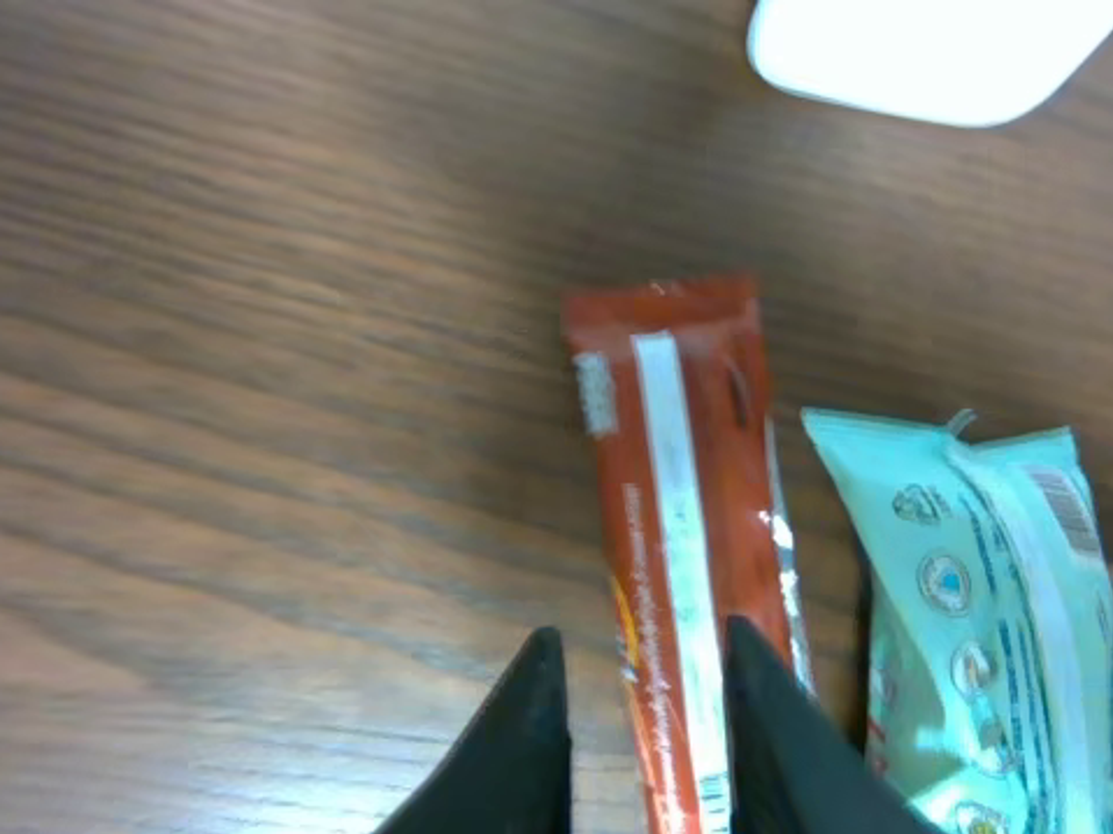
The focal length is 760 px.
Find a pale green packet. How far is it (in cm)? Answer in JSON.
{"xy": [1002, 723], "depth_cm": 15.2}
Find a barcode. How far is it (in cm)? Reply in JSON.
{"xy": [1070, 512], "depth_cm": 18.1}
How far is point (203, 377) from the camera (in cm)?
17.6
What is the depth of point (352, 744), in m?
0.166
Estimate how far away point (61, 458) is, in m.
0.167
